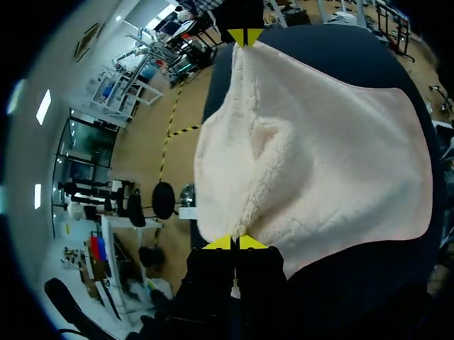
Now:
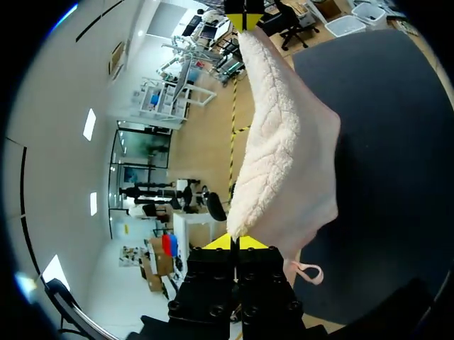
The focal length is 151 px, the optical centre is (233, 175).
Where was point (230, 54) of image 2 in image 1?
[185, 55]
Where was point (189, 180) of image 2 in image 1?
[124, 182]
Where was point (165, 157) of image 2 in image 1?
[109, 155]
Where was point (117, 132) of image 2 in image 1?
[68, 121]
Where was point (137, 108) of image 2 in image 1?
[90, 98]
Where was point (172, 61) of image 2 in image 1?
[128, 53]
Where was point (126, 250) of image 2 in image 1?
[67, 251]
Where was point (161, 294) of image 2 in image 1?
[97, 300]
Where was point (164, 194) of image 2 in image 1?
[99, 194]
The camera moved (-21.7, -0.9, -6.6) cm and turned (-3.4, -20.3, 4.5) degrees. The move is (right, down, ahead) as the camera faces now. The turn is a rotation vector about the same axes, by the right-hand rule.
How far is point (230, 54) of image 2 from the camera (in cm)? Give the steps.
Same point in image 1: (185, 55)
Lens distortion: too large to triangulate
Depth ≈ 169.3 cm
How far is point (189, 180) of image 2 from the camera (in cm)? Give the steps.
Same point in image 1: (124, 182)
Lens distortion: too large to triangulate
Depth ≈ 264.5 cm
